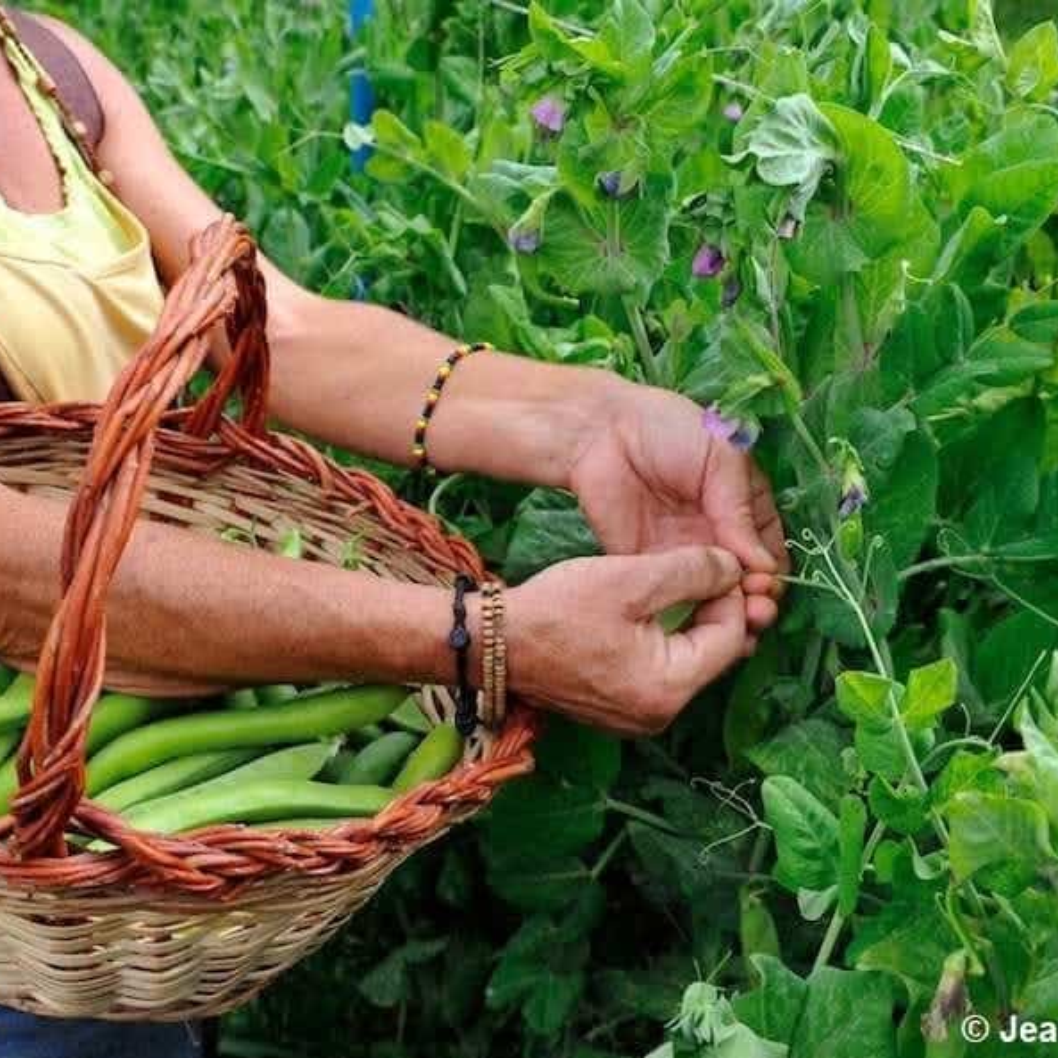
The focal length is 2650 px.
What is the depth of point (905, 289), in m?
1.05
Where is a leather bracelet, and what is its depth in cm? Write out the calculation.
Position in the image: (459, 648)
Endpoints: (459, 577), (468, 734)
Apparent span = sqrt((468 - 459)^2 + (734 - 577)^2) = 157 px
True span: about 6.8 cm
Depth = focal length * true span / apparent span = 2650 * 6.8 / 157 = 114.8 cm
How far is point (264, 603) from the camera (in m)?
1.13
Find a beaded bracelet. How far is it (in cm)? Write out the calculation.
Position in the image: (493, 652)
Endpoints: (493, 582), (493, 725)
Apparent span = 725 - 582 = 143 px
True span: about 6.1 cm
Depth = focal length * true span / apparent span = 2650 * 6.1 / 143 = 113.0 cm
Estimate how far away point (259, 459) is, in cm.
127.2
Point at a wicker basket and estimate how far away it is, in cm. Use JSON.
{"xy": [25, 862], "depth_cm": 99.6}
